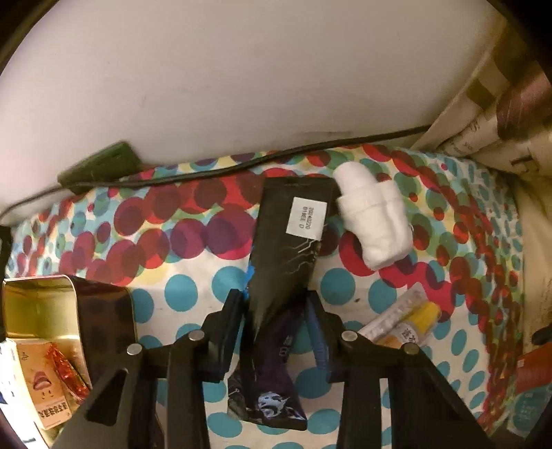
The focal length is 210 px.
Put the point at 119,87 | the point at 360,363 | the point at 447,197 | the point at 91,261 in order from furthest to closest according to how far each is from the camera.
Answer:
the point at 447,197 → the point at 91,261 → the point at 119,87 → the point at 360,363

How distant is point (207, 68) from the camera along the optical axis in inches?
3.61

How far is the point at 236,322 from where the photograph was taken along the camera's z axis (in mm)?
95

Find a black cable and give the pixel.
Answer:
(276, 155)

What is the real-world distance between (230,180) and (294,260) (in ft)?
0.26

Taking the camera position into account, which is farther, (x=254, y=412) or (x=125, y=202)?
(x=125, y=202)

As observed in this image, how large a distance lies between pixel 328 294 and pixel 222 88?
0.488ft

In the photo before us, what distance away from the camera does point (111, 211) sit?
13.9 centimetres

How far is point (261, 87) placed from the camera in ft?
0.37

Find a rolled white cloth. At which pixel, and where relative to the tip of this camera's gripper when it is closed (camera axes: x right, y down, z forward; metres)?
(374, 221), offset (0.057, -0.044, -0.023)

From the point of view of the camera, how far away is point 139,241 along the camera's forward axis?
13.3 centimetres

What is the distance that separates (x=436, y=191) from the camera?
149 millimetres

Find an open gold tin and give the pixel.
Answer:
(45, 318)

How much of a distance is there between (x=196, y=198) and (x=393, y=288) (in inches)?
6.06

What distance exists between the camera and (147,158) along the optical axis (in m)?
0.15

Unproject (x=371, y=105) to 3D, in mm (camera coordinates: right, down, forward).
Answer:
(77, -104, 128)

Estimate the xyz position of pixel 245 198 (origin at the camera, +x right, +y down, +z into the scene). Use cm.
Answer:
(-1.9, -2.7, 14.4)

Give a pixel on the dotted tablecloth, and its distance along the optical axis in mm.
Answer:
[193,287], 126 mm

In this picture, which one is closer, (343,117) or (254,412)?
(254,412)

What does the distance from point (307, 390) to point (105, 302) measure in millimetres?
136

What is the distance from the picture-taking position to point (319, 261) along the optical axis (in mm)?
133

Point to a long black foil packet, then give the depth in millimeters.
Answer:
[292,242], 114 millimeters
